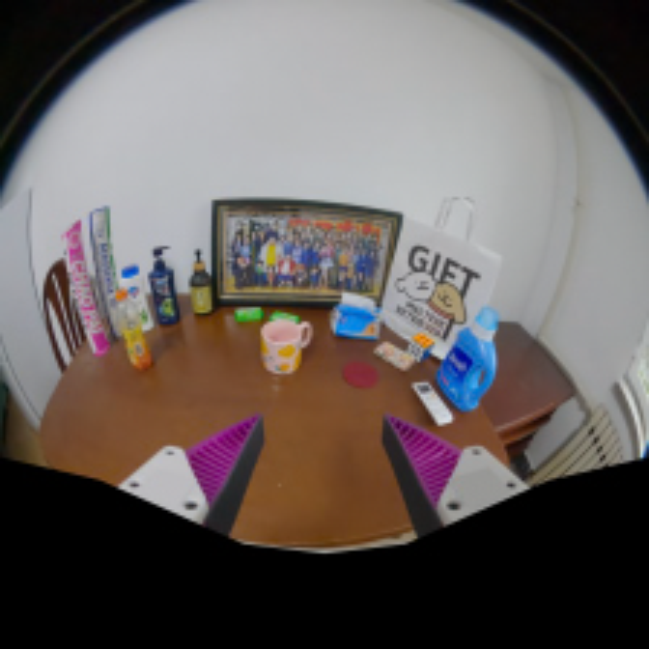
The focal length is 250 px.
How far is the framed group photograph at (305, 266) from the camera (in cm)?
82.3
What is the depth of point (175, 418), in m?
0.425
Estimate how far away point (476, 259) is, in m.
0.539
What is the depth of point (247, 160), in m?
0.652
